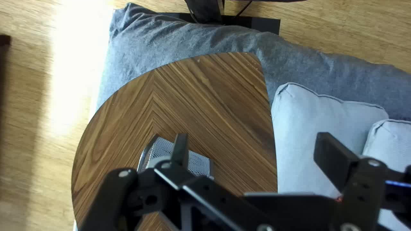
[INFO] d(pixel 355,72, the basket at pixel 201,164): 0.76 metres.
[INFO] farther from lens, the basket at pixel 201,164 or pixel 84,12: Pixel 84,12.
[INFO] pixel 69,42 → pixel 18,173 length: 1.01 metres.
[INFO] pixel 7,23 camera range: 1.45 metres.
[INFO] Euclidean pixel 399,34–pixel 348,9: 0.28 metres.
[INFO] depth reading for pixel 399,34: 1.18 metres.
